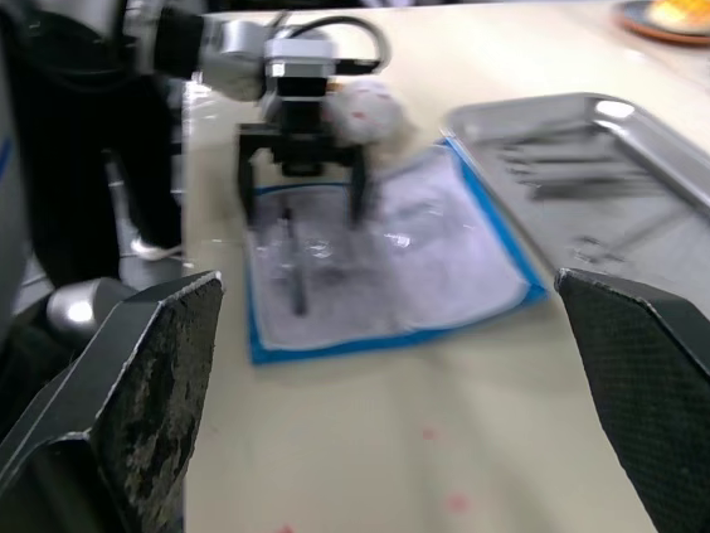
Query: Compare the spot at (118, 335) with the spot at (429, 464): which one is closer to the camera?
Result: the spot at (118, 335)
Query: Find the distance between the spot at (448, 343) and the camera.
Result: ~0.298 metres
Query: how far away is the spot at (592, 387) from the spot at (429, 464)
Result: ~0.182 metres
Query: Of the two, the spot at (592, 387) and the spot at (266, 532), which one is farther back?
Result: the spot at (266, 532)
